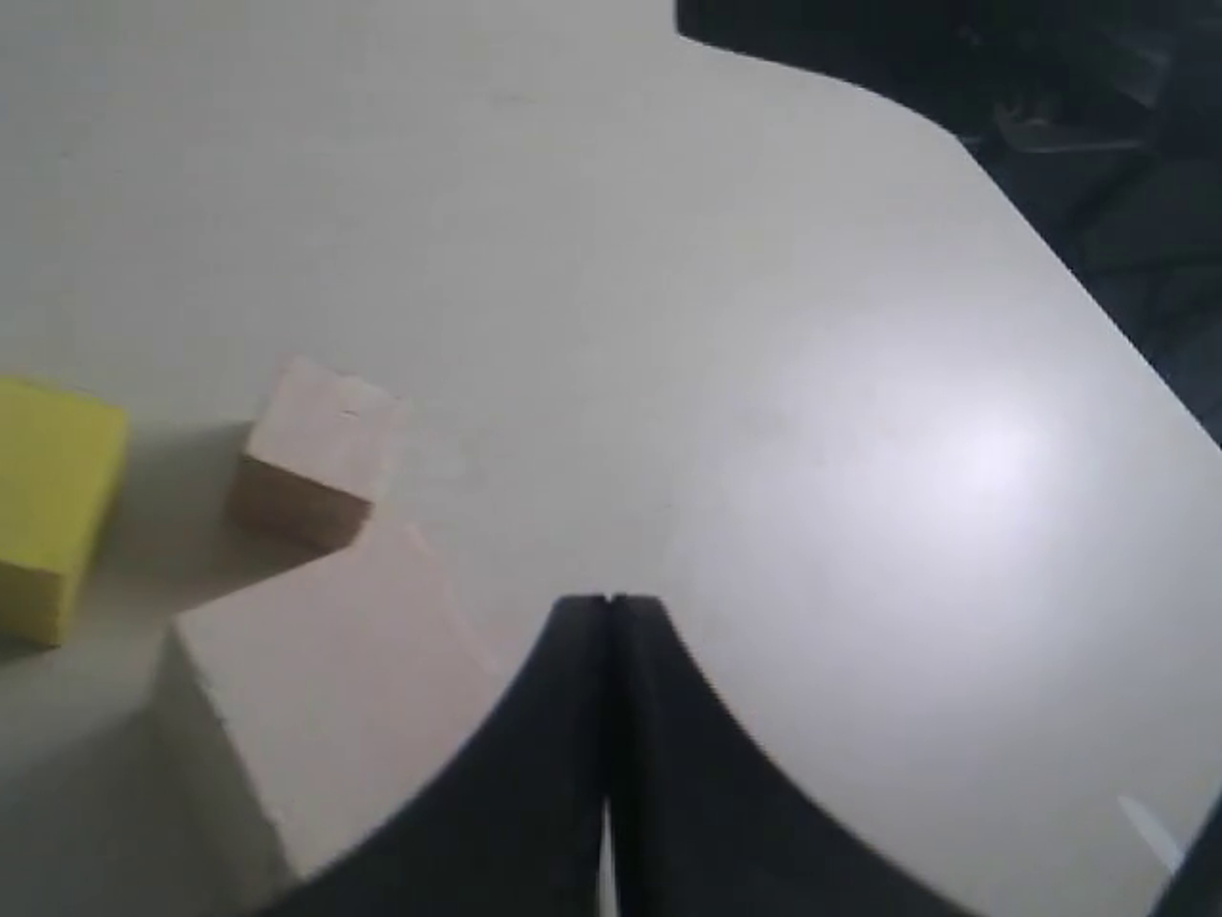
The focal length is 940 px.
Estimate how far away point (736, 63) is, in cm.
76.2
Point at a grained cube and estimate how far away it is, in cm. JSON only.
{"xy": [316, 469], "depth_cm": 34.1}
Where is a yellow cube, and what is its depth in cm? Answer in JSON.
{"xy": [62, 440], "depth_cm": 29.4}
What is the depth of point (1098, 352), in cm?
77.6
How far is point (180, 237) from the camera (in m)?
0.43
